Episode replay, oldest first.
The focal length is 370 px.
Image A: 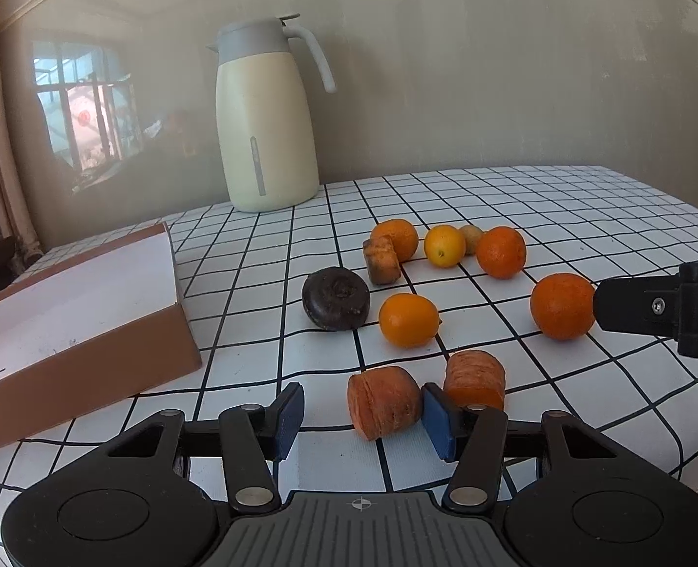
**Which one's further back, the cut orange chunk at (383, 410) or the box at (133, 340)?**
the box

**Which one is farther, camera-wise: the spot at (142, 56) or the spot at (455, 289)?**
the spot at (142, 56)

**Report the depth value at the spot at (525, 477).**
4.7 inches

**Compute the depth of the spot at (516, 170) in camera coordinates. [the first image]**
22.4 inches

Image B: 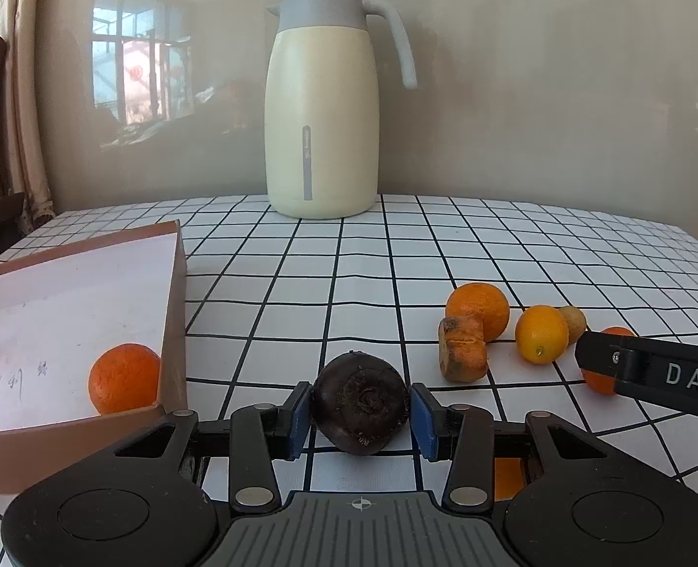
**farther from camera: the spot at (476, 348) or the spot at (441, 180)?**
the spot at (441, 180)

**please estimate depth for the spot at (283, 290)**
10.8 inches

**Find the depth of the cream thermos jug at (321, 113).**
13.6 inches

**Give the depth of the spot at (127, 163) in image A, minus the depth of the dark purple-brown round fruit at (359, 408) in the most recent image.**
16.4 inches

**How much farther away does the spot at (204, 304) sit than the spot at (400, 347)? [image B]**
1.6 inches

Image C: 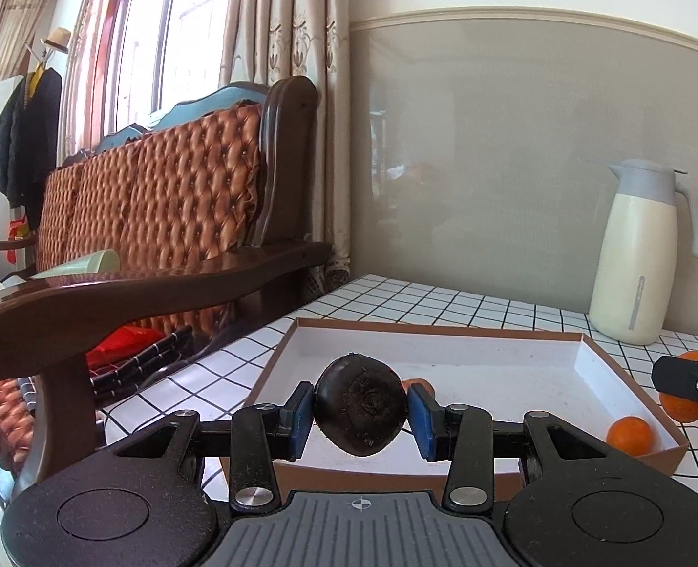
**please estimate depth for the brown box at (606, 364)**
11.8 inches

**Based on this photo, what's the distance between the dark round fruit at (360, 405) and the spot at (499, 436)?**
2.3 inches

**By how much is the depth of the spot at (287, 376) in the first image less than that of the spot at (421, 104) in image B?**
10.2 inches

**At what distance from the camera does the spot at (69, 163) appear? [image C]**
48.9 inches

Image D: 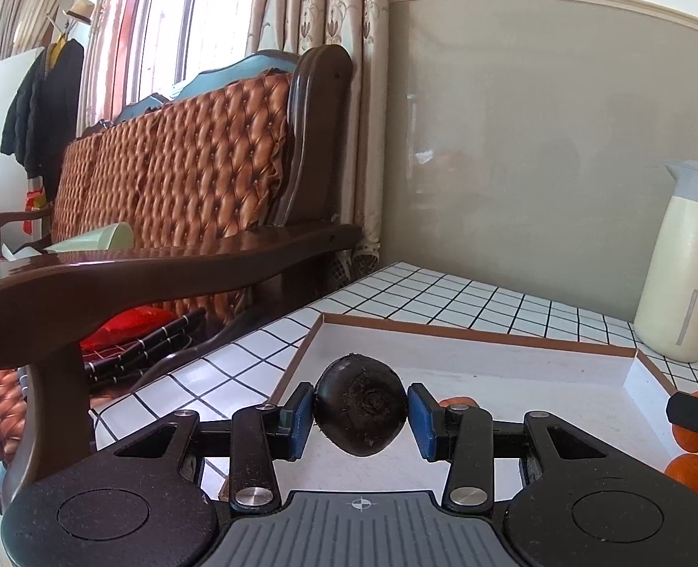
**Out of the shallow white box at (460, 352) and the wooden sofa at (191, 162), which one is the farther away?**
the wooden sofa

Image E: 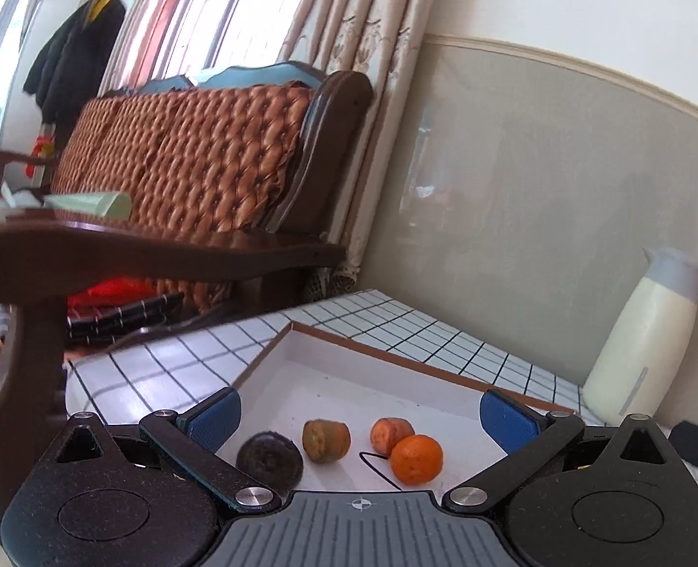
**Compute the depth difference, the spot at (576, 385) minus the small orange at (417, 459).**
11.0 inches

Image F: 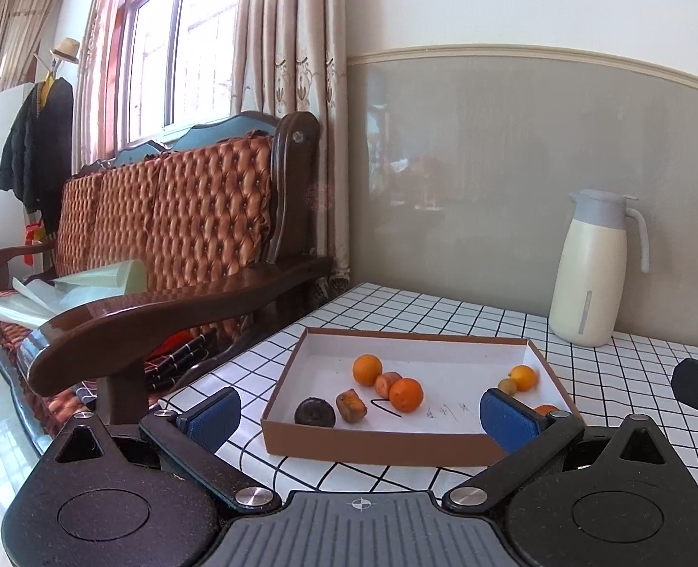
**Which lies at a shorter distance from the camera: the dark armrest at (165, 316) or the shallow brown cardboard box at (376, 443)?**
the shallow brown cardboard box

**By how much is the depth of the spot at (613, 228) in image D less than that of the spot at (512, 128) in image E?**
4.1 inches

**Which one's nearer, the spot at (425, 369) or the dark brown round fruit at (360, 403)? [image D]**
the dark brown round fruit at (360, 403)

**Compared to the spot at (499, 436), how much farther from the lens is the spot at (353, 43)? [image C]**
23.1 inches

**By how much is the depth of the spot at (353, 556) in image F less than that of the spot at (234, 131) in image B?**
17.4 inches

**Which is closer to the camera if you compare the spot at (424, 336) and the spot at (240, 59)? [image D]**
the spot at (424, 336)

